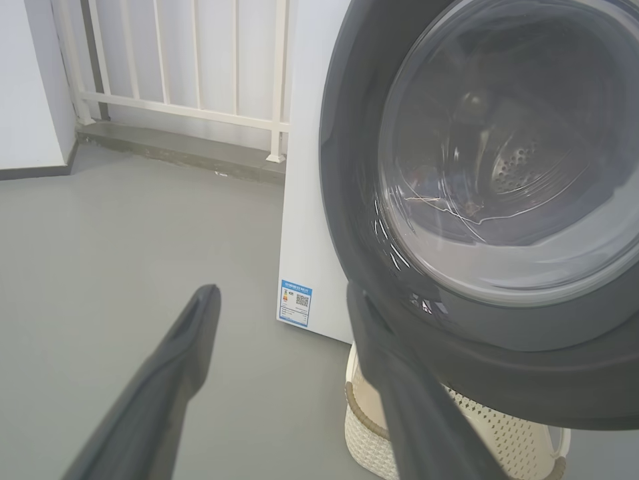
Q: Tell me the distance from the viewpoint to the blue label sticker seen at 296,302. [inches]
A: From the lens, the blue label sticker seen at 296,302 is about 27.3 in away.
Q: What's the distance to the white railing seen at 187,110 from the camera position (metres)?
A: The z-distance from the camera to the white railing seen at 187,110 is 1.483 m.
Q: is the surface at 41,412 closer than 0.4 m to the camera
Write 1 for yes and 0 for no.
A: 0
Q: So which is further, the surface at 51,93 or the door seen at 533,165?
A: Out of the surface at 51,93 and the door seen at 533,165, the one further from the camera is the surface at 51,93.
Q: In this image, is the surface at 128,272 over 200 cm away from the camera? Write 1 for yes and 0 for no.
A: 0
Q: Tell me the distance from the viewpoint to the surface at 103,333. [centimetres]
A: The distance between the lens and the surface at 103,333 is 65.8 cm.
